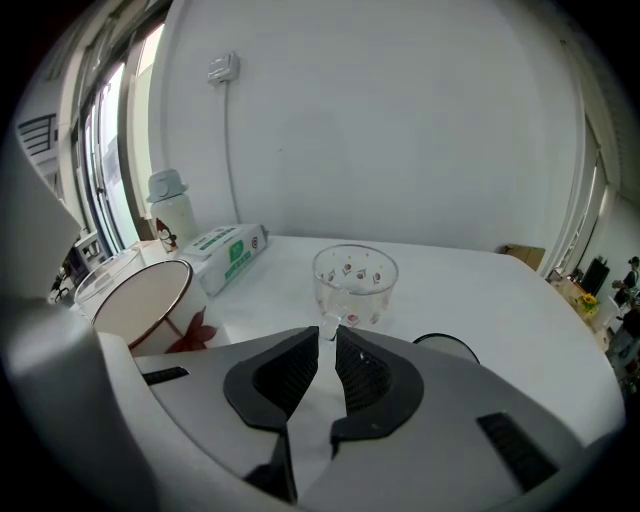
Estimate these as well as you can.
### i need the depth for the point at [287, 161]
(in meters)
~0.362 m

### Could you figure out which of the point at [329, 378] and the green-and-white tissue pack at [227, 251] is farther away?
The green-and-white tissue pack at [227, 251]

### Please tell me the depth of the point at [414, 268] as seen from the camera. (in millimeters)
~235 mm

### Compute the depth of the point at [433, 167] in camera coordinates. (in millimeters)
~339 mm

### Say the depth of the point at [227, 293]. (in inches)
~7.3 in

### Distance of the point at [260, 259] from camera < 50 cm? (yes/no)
Yes

